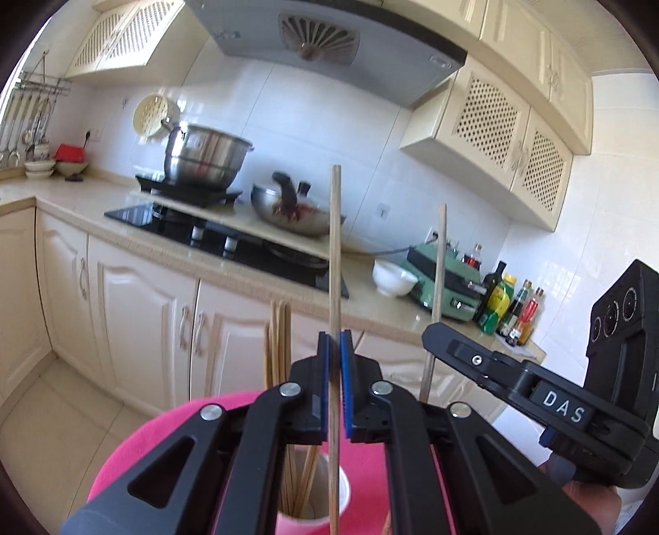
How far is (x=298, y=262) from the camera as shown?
29.06 inches

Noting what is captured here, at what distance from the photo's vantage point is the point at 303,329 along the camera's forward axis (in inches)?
22.39

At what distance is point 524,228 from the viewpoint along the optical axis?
1007 millimetres

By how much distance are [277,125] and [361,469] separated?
1125mm

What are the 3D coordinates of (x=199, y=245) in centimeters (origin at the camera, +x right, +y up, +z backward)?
(-33.7, 7.7, -58.3)

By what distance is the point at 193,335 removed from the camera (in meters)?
0.564

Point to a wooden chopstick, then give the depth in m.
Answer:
[335,255], 0.140 m

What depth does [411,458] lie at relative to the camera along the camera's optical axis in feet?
0.156

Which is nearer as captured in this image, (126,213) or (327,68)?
(126,213)

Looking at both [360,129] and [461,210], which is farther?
[461,210]

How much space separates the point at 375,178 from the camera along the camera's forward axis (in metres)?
1.008

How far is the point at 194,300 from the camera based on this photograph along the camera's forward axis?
1.744 ft

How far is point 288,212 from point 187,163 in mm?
344

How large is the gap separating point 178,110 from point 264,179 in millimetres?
577

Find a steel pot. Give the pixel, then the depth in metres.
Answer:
(204, 157), 0.602 metres

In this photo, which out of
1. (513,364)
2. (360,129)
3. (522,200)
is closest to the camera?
(513,364)

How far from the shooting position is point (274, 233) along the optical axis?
0.654m

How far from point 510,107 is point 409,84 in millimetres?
417

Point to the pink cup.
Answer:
[315,521]

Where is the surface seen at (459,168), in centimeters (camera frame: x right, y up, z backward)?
(49.9, 41.7, -83.2)
